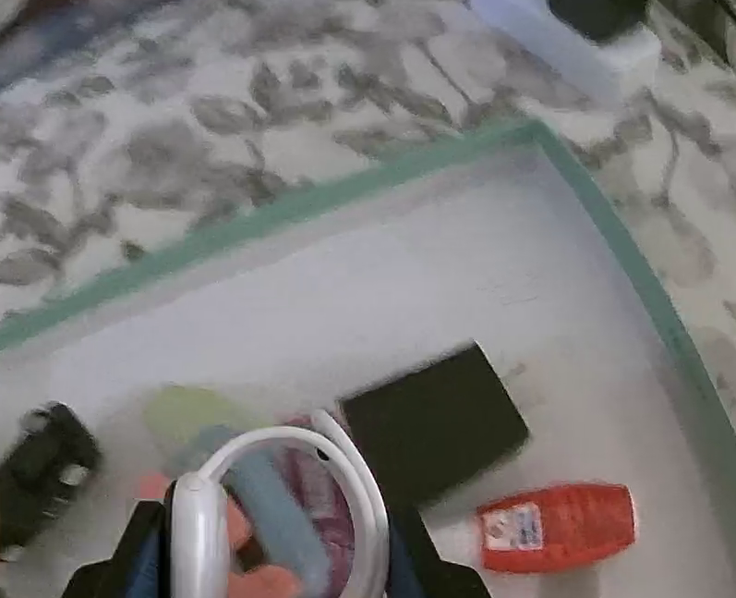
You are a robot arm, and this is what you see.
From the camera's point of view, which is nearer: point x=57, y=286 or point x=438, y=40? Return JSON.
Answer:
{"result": "point x=57, y=286"}
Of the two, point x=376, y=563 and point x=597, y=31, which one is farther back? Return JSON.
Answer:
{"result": "point x=597, y=31"}
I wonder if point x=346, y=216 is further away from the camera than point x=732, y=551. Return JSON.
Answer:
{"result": true}
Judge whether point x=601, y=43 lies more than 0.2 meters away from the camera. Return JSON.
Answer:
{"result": true}
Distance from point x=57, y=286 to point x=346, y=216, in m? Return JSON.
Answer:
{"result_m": 0.153}
